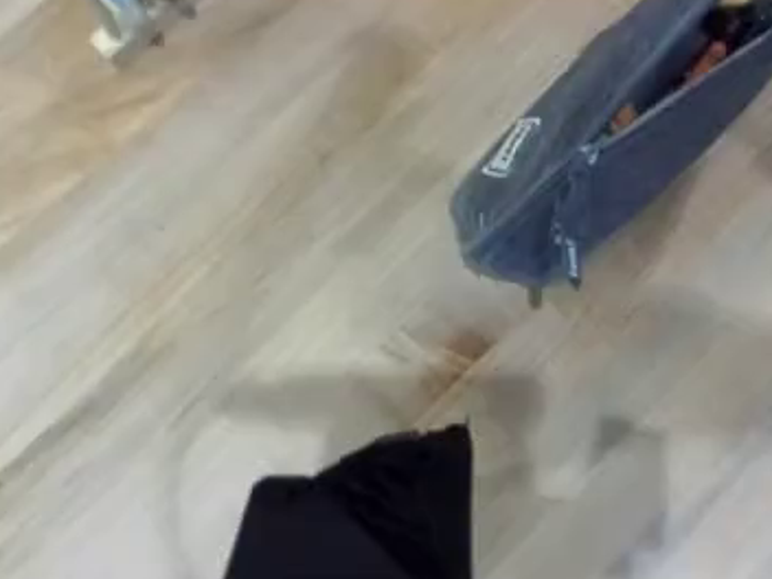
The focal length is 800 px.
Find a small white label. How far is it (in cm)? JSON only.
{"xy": [496, 169], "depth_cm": 42.7}
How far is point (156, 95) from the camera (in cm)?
45.5
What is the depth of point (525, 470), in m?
0.458
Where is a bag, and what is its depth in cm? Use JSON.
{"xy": [584, 161], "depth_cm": 37.5}
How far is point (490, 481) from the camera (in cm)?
45.5
